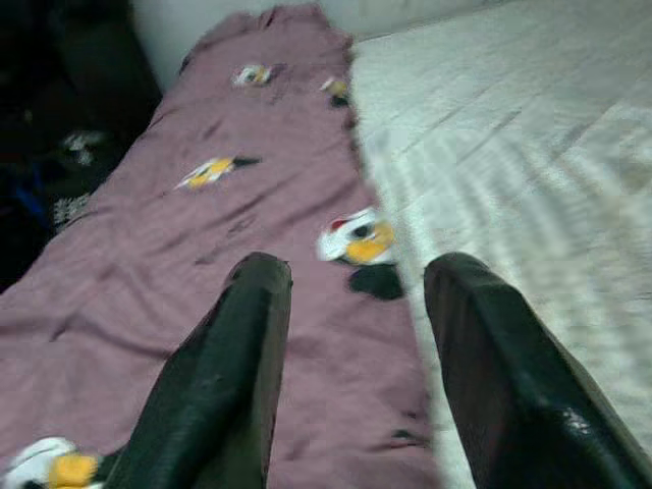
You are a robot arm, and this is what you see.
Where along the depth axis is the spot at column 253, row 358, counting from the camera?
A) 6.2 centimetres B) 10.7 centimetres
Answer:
A
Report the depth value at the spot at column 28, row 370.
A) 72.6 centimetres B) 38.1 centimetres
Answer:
B
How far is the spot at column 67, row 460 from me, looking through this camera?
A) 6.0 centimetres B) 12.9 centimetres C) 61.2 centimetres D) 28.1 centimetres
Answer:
D
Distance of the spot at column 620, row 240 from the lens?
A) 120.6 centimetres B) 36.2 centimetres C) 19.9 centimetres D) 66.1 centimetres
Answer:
B
